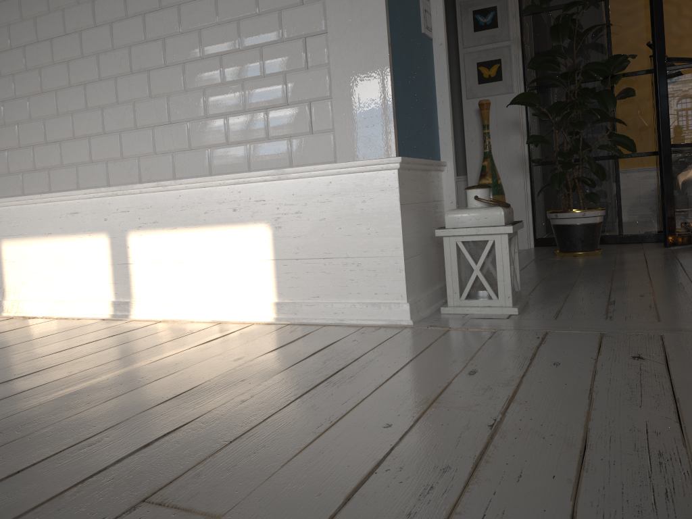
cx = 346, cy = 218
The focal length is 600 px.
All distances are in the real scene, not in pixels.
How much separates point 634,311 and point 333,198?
1129mm

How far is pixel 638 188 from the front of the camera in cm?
430

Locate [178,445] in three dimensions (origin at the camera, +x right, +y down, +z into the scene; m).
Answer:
(-0.33, 0.44, 1.17)

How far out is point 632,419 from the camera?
114cm

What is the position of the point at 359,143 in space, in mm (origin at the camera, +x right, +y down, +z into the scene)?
(50, -270, 2153)

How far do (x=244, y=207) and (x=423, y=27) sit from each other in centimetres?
104

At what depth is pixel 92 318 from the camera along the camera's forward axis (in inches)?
108

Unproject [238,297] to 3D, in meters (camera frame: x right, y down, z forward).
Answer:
(-0.44, 0.32, 2.45)

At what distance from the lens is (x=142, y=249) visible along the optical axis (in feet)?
8.71

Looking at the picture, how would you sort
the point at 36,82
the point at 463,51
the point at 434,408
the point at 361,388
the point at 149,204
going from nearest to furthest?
1. the point at 434,408
2. the point at 361,388
3. the point at 149,204
4. the point at 36,82
5. the point at 463,51

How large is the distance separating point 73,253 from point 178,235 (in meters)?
0.65

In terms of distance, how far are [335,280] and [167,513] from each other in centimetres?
138

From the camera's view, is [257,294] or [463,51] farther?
[463,51]

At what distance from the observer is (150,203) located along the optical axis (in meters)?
2.62

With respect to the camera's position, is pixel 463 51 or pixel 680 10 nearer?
pixel 680 10

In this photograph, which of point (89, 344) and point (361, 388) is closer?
point (361, 388)

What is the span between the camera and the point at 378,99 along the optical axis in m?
2.11

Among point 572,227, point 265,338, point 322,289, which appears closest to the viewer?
point 265,338

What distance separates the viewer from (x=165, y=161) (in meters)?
2.54

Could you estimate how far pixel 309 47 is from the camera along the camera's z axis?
2218 millimetres

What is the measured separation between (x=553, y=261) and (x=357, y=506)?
3.02 meters

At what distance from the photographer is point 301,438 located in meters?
1.16

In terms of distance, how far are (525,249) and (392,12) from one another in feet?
9.19
